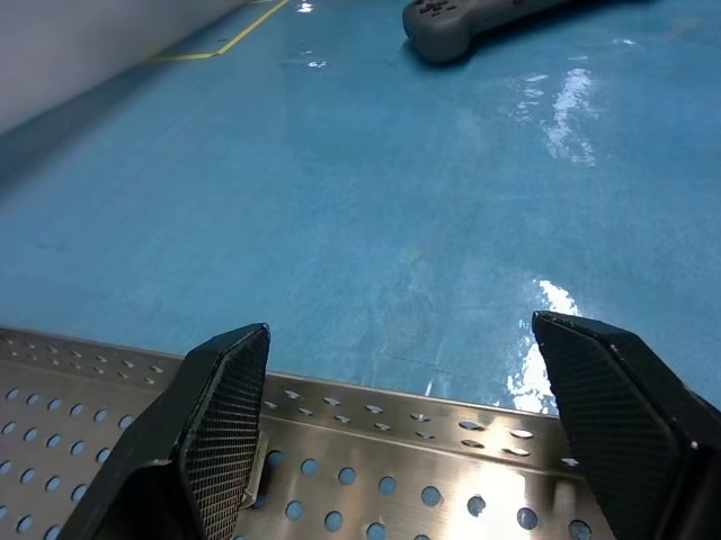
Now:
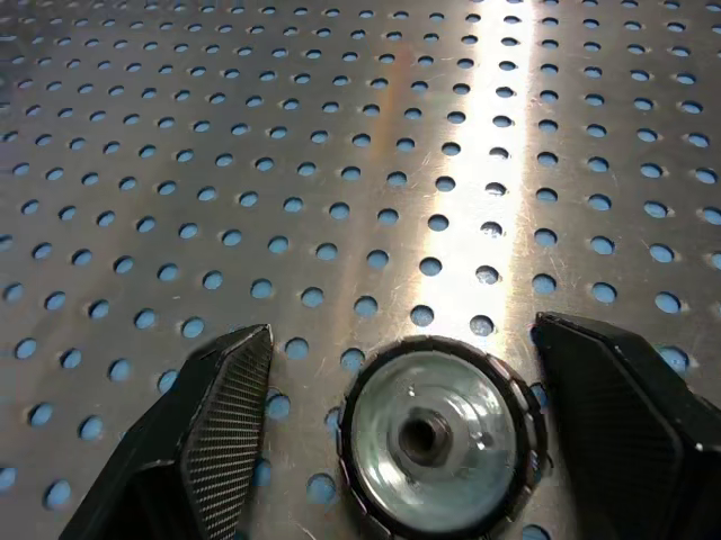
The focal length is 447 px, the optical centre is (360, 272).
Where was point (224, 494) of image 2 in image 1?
on the gripper
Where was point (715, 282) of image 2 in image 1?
out of view
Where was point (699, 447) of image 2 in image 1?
on the gripper
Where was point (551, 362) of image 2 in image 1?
on the gripper
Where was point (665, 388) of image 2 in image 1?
on the gripper
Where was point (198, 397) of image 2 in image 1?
on the gripper
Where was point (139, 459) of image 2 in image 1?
on the gripper
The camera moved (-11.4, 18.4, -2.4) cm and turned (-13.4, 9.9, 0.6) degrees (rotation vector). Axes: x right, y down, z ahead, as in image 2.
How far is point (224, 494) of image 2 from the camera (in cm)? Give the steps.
Match in image 1: it moves with the camera, so can't triangulate
Depth by eye: about 7.4 cm
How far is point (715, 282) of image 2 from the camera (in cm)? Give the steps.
Match in image 1: out of view, so can't triangulate
Depth by eye: about 12.0 cm
